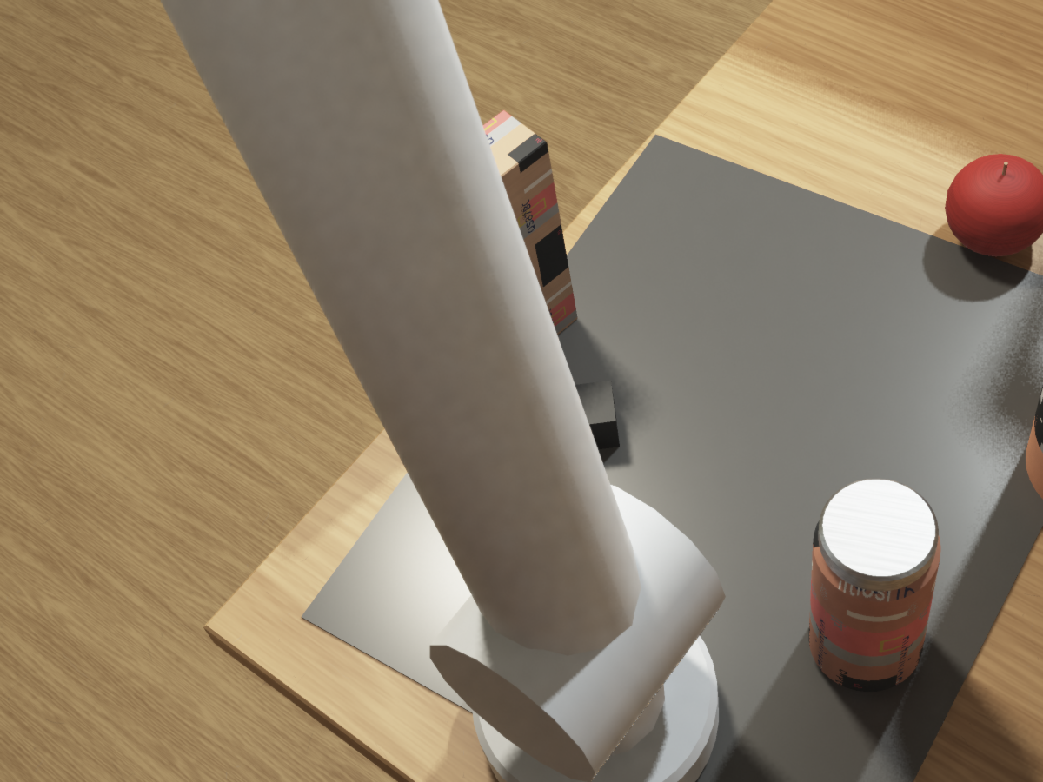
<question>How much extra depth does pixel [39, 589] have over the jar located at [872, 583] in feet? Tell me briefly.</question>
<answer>3.6 feet.</answer>
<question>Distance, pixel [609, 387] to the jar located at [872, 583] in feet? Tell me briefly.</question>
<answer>0.9 feet or so.</answer>
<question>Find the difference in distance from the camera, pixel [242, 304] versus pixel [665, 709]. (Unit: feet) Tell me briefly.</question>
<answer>About 4.0 feet further away.</answer>
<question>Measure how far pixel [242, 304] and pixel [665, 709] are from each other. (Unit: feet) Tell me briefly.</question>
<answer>Roughly 4.4 feet in a straight line.</answer>
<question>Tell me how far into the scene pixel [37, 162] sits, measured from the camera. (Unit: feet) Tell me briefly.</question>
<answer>7.6 feet from the camera.</answer>
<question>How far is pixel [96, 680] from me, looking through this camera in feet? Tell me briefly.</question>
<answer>Estimated at 6.0 feet.</answer>
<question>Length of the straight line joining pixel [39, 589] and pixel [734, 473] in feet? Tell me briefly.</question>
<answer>Estimated: 3.8 feet.</answer>
